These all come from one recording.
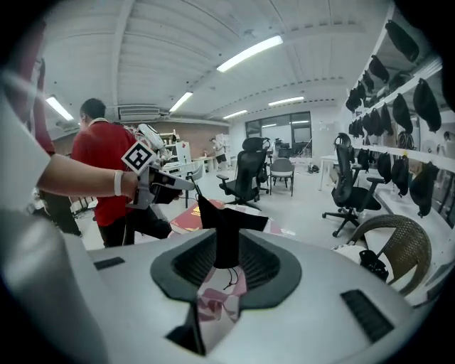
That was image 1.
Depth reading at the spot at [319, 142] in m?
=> 3.36 metres
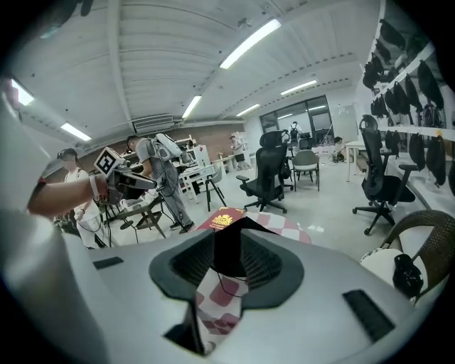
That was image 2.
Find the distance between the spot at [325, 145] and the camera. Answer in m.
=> 3.38 metres
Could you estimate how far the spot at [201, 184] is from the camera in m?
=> 4.20 metres
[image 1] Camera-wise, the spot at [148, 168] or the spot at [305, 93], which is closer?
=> the spot at [148, 168]
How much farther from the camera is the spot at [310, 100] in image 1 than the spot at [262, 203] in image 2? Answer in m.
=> 1.47 metres
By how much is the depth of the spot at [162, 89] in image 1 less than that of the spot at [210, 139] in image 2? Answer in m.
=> 2.75 metres
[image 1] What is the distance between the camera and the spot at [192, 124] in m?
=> 4.58 metres
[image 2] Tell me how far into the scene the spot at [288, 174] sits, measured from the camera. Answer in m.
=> 1.77 metres
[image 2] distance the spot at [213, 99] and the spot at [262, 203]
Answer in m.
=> 3.56 metres
